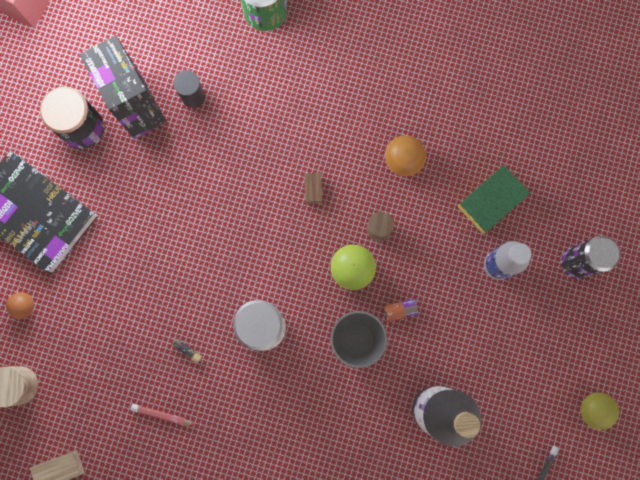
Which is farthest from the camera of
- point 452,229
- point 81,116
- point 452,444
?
point 452,229

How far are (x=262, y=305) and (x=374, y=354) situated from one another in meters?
0.193

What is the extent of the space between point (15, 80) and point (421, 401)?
85.4 cm

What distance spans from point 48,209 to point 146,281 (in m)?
0.196

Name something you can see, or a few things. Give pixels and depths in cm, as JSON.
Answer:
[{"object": "pencil", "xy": [160, 415], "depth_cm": 132.4}, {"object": "sponge", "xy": [493, 199], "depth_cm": 135.4}]

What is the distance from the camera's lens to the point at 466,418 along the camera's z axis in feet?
3.402

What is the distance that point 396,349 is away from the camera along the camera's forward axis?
4.420ft

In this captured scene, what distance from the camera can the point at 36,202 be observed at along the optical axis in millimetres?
1356

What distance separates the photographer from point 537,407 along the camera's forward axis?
1334 mm

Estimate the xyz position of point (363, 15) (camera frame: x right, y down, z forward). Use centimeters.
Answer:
(7.4, -38.2, 142.4)

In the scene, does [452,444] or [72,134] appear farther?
[72,134]

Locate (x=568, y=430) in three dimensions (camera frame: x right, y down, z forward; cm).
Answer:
(39.5, 30.3, 132.9)

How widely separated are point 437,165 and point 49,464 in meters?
0.780

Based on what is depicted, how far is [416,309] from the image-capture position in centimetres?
133.1

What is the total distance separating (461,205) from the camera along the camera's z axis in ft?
4.441

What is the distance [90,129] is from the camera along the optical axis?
133.1cm

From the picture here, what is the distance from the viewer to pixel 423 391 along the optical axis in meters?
1.303

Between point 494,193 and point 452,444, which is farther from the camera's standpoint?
point 494,193
